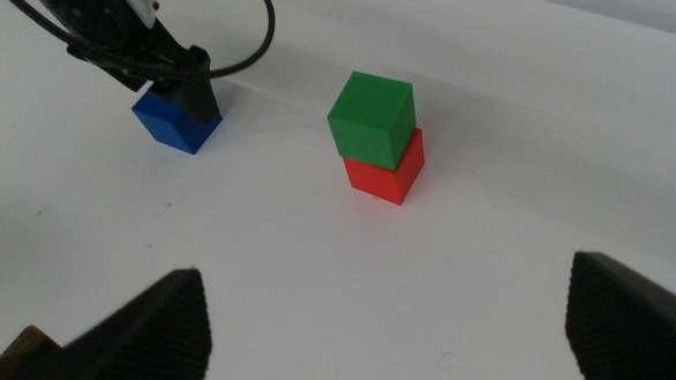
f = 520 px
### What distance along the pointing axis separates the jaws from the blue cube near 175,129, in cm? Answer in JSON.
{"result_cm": 35.0}

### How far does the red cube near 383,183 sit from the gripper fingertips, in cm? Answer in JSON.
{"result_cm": 30.8}

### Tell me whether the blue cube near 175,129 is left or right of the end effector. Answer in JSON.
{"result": "left"}

